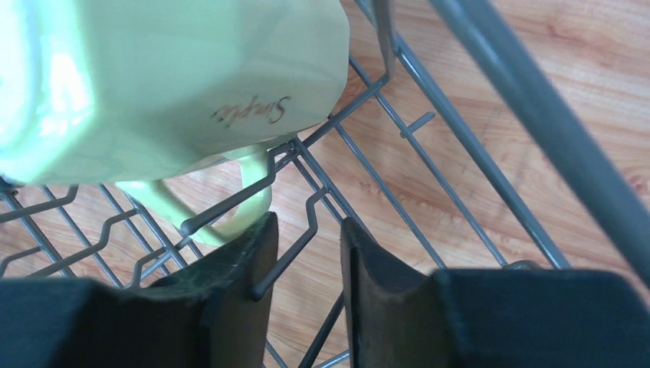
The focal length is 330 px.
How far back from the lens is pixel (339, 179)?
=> 8.3in
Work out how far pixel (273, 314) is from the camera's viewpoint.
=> 9.4in
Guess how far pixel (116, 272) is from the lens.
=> 10.4in
